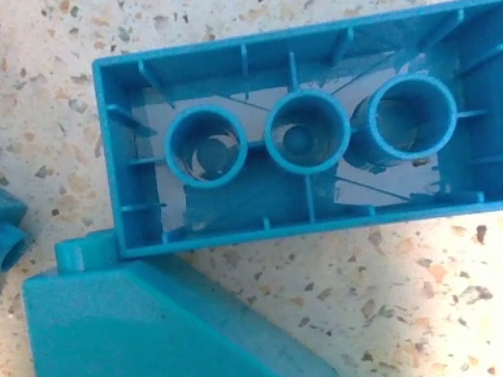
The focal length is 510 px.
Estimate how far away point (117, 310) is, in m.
0.073
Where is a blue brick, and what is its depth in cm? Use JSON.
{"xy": [213, 142], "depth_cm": 9.9}
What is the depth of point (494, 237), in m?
0.097
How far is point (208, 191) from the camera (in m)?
0.101
